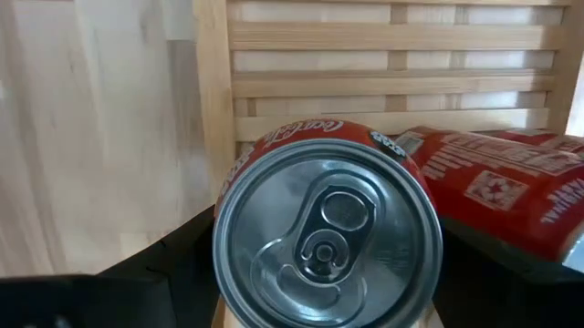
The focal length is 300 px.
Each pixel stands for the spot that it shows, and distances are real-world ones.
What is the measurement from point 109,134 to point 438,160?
184mm

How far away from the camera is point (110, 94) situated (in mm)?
169

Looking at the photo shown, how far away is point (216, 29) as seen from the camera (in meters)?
0.154

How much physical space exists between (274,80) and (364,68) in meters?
0.058

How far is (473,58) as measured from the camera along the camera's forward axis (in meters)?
0.196

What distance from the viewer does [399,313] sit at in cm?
7.6

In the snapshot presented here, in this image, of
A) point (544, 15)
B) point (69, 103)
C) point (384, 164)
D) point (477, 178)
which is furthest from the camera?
point (544, 15)

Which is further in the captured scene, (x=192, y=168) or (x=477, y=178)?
(x=192, y=168)

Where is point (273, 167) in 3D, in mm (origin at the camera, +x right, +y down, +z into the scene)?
(-6, 1, 74)

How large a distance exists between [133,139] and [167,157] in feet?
0.071

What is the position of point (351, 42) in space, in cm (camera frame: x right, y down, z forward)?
(3.3, -7.4, 18.1)

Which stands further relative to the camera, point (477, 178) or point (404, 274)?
point (477, 178)

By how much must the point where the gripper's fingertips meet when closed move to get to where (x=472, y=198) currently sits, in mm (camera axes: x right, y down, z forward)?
(59, -5, 8)

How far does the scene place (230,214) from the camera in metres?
0.075

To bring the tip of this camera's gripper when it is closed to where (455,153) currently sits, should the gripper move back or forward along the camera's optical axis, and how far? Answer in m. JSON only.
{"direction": "forward", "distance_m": 0.030}

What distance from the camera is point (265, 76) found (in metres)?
0.178

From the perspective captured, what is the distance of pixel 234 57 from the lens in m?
0.173

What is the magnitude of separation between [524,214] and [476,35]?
0.144m

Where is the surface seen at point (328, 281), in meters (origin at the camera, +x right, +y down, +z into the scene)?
(0.008, 0.031, 0.076)

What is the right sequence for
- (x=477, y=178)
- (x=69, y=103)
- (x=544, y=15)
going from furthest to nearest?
(x=544, y=15), (x=69, y=103), (x=477, y=178)

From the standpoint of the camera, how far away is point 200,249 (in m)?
0.075

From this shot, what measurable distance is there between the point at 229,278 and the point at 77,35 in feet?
0.542

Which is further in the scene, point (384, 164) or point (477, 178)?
point (477, 178)

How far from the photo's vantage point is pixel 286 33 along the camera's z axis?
0.569ft

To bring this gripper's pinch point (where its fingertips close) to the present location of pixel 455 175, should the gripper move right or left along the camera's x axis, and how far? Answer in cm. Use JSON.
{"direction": "right", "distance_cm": 5.9}

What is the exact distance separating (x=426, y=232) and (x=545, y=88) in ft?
0.675

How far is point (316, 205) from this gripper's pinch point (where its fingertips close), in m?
0.035
